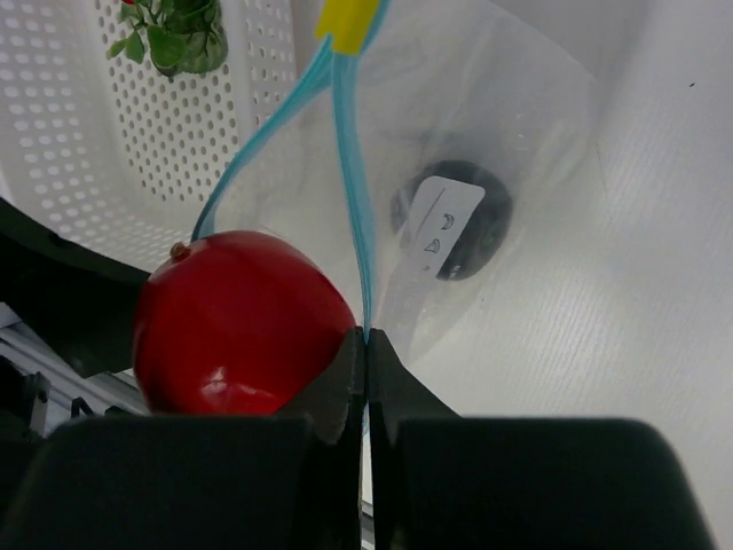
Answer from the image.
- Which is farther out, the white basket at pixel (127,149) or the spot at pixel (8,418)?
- the white basket at pixel (127,149)
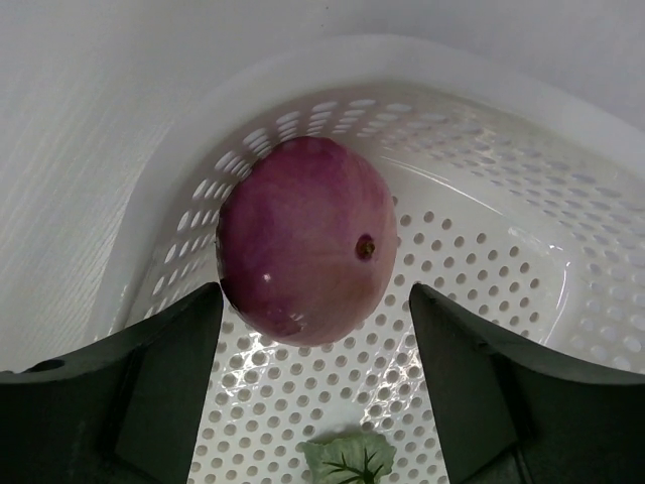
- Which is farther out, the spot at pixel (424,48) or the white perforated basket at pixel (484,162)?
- the white perforated basket at pixel (484,162)
